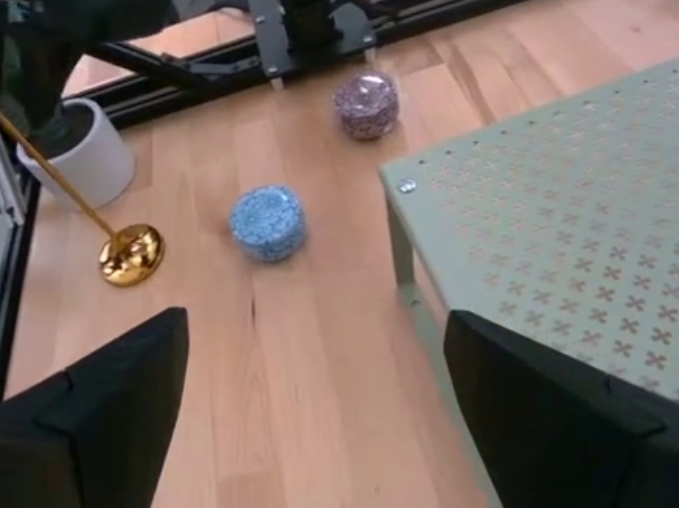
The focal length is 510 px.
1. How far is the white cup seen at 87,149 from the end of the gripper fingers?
43.8 centimeters away.
